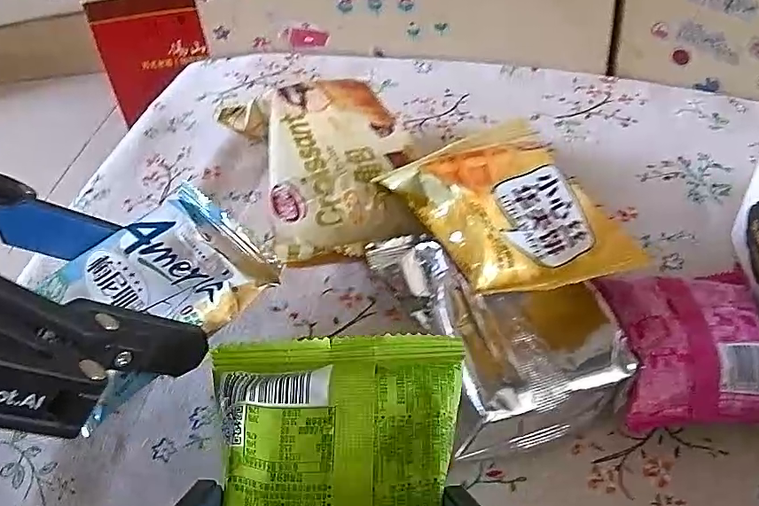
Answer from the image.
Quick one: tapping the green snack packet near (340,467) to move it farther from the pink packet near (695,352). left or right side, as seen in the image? right
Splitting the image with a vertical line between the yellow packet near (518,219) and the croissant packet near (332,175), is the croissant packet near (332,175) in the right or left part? left
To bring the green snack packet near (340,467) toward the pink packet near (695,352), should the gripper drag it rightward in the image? yes
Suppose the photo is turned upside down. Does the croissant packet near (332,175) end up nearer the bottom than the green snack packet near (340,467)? yes
